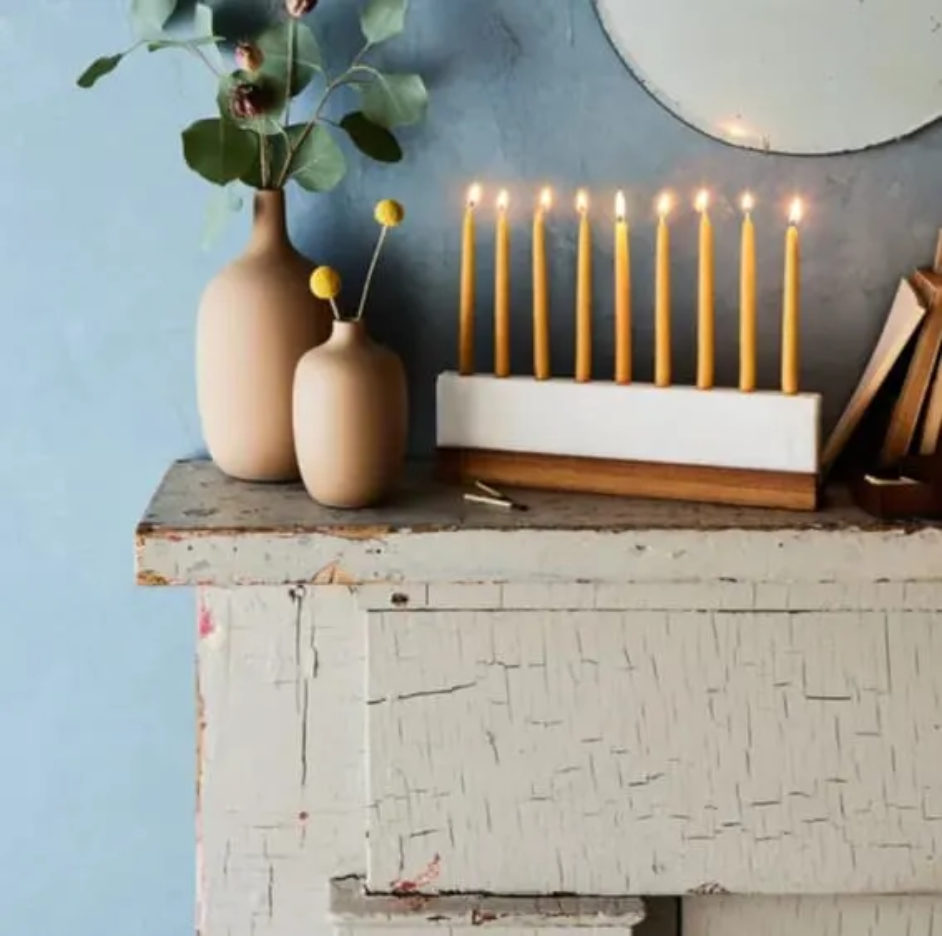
The surface at (118, 725) sits 2.18 m from the camera.
Seen from the camera, the tall beige ceramic vase at (256, 348) lies at a depth of 1.99 m.
From the tall beige ceramic vase at (256, 348) to the white marble candle holder at (633, 439) it is 0.31 m.
The z-distance from the camera to the white marble candle holder is 1.98 m.
Along the camera's viewing axis, the surface at (479, 458) is 2.02 m out.
In the real scene, the surface at (421, 290) and the surface at (118, 725) are separated by 0.46 m, point to point.
The surface at (549, 132) lies at roughly 2.08 m from the camera.
The scene depth at the surface at (421, 290) is 2.11 m.
